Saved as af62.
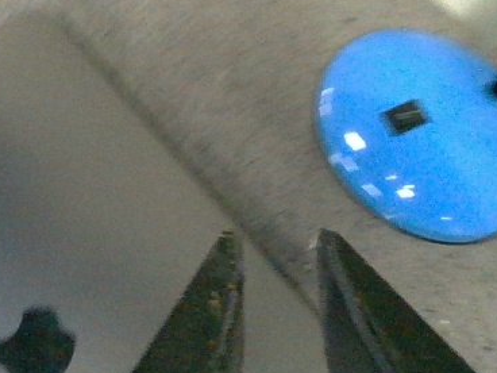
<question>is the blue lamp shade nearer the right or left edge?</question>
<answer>Right</answer>
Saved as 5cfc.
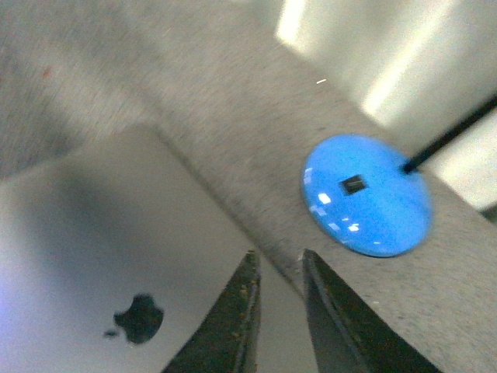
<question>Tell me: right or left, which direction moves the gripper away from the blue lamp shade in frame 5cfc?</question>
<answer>Left</answer>
